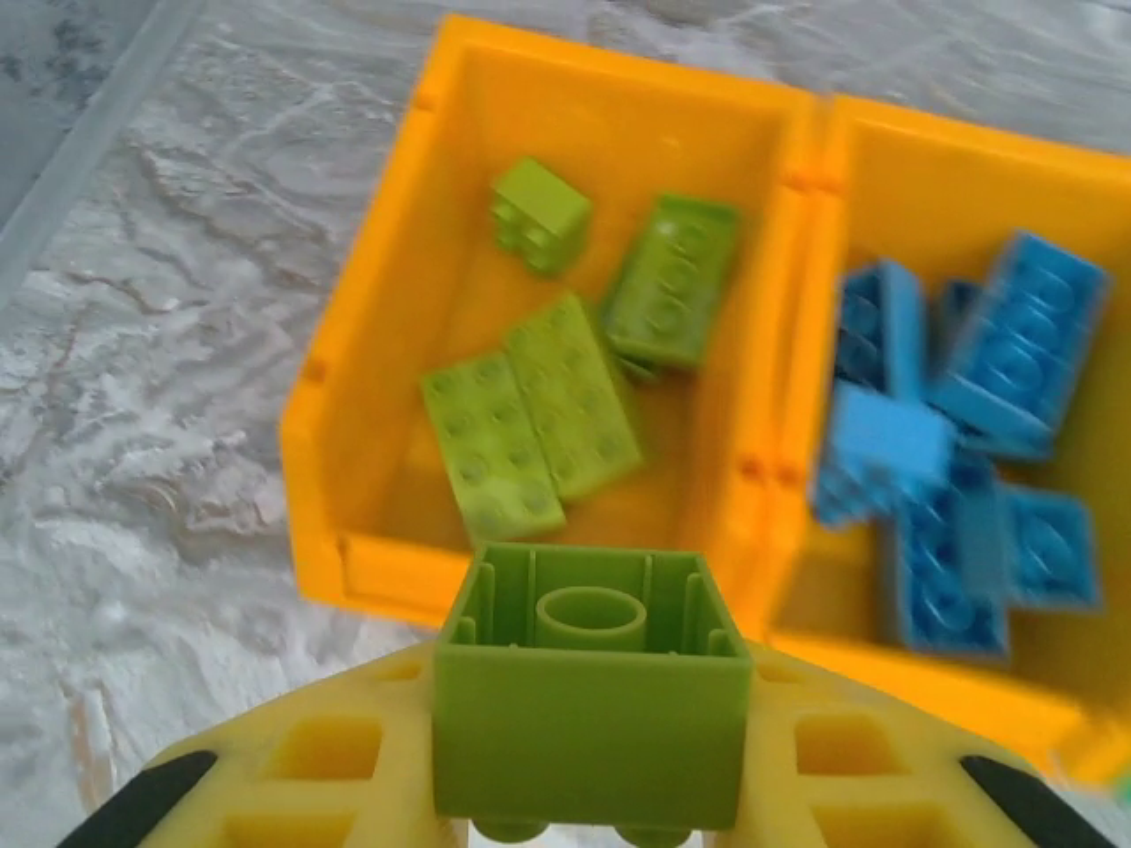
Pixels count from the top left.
Along its longest axis, the blue lego @ x=1008, y=380 measures 65 mm.
Depth-wise, of the blue lego @ x=1008, y=380 and the green lego @ x=594, y=666, the nearer is the green lego.
In the real scene, the outer orange bin @ x=630, y=128 and the blue lego @ x=1008, y=380 are separated by 144 mm, point to point.
